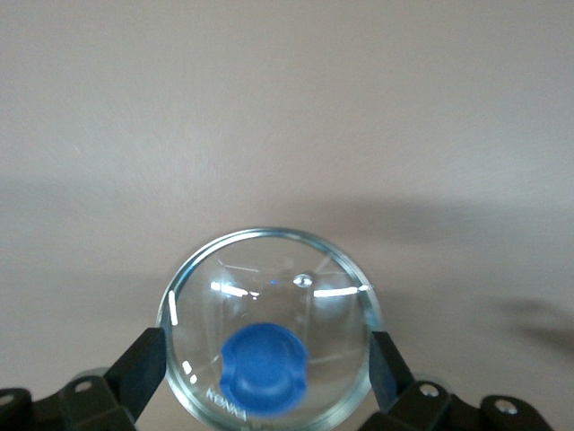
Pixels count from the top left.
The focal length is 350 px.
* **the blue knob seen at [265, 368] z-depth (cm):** 21.3
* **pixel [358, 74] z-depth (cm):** 25.3
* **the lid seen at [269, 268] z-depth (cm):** 26.3
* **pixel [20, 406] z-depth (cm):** 9.5
